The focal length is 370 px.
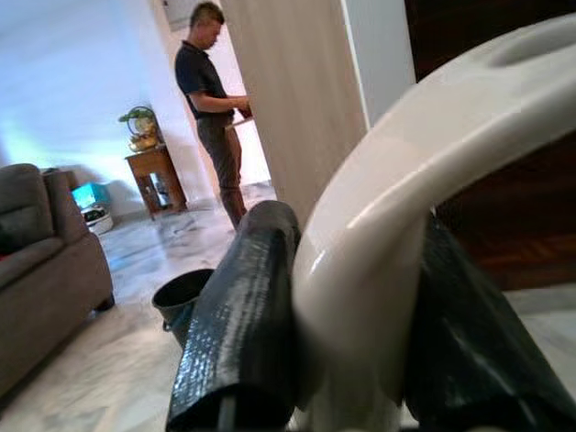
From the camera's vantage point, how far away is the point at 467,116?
0.274 feet

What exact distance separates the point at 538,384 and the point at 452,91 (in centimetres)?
7.2

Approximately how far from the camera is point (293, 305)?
7.7 centimetres

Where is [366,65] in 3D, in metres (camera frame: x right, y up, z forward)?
(0.208, 0.400, 0.975)

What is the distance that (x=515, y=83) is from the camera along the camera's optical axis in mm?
80

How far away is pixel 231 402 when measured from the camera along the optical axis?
0.08 metres

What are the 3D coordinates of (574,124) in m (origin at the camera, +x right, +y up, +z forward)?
(0.057, 0.018, 0.074)

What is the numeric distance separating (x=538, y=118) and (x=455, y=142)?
16mm

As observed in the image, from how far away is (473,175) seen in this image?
8.6cm

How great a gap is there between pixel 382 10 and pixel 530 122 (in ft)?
3.28

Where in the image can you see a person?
(213, 116)

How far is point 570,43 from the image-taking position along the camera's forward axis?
3.36 inches

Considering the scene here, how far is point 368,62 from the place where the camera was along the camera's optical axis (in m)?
0.96

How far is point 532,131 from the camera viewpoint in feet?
0.25
